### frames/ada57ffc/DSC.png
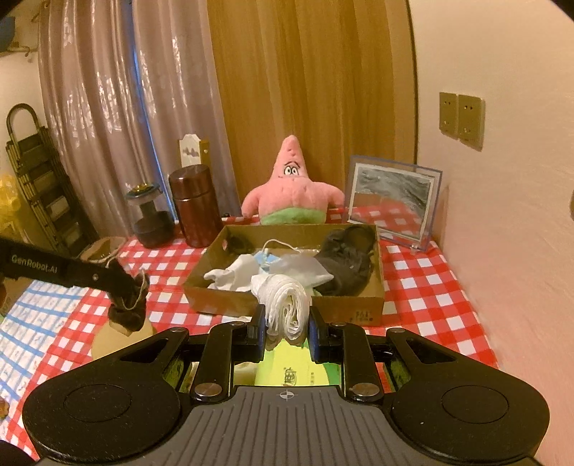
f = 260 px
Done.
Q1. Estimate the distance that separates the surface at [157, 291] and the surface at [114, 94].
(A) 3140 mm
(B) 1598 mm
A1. B

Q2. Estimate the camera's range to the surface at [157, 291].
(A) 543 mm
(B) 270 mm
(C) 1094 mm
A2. A

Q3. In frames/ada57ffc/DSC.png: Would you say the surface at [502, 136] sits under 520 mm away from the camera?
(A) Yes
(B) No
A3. A

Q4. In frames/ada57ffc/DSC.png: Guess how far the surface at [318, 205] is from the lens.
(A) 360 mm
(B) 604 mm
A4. B

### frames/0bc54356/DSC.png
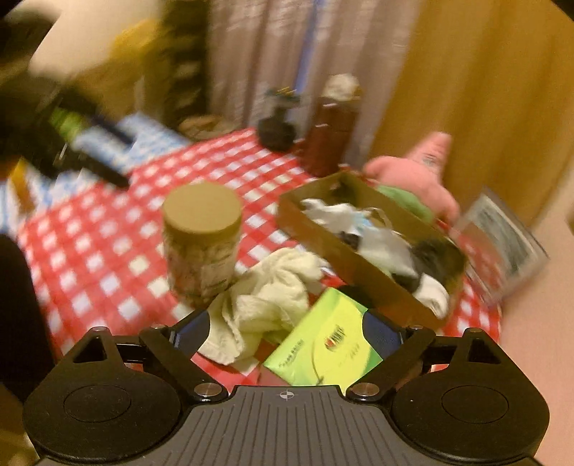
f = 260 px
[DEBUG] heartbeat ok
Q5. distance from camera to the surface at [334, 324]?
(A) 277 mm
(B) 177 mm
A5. A

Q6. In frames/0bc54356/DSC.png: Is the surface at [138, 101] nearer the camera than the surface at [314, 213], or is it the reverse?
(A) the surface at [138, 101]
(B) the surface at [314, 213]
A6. B

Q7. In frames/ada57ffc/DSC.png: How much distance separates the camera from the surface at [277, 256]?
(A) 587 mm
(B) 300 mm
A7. A

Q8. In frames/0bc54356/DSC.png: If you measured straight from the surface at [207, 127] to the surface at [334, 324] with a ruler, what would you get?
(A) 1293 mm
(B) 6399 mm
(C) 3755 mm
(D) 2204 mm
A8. D

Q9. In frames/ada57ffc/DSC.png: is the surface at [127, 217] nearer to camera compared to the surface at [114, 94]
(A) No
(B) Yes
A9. A

